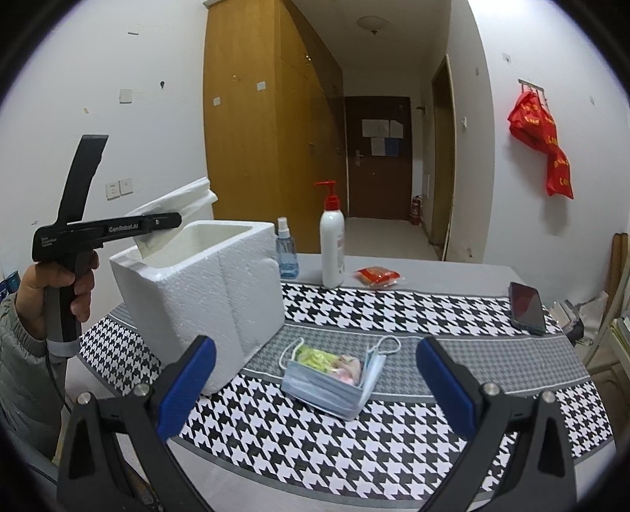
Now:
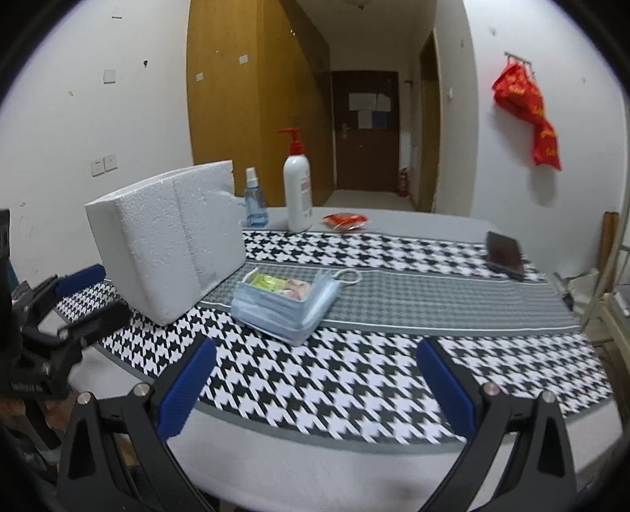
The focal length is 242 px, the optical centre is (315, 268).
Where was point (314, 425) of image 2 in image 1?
[371, 490]
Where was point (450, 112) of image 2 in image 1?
[464, 142]
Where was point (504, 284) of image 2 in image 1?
[527, 342]
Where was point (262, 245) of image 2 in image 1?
[297, 303]
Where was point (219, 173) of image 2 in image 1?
[262, 240]
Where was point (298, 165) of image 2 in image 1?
[334, 222]
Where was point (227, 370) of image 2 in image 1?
[286, 446]
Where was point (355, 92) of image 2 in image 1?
[368, 119]
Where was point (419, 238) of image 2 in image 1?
[449, 295]
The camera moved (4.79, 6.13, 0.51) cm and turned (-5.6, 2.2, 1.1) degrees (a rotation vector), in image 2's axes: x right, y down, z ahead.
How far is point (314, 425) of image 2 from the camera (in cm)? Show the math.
In image 1: (371, 490)
Lens distortion: too large to triangulate
Depth ≈ 15.3 cm
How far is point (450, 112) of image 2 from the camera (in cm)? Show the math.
In image 1: (464, 142)
Lens distortion: too large to triangulate
Depth ≈ 129.4 cm
